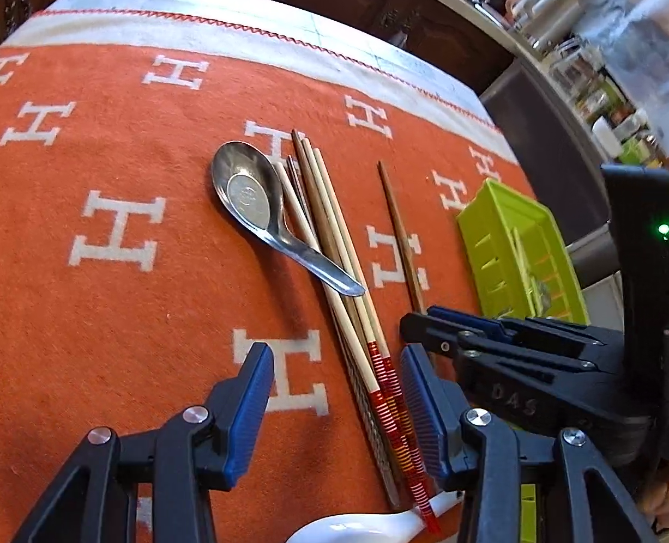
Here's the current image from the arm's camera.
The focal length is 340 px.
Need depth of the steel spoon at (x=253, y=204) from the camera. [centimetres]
18.5 cm
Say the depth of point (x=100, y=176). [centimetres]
14.9 cm
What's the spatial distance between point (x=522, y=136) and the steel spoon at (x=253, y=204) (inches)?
34.0 in
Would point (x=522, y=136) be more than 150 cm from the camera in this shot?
no
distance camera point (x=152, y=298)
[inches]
5.5 in
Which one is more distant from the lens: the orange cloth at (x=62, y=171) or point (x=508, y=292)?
point (x=508, y=292)
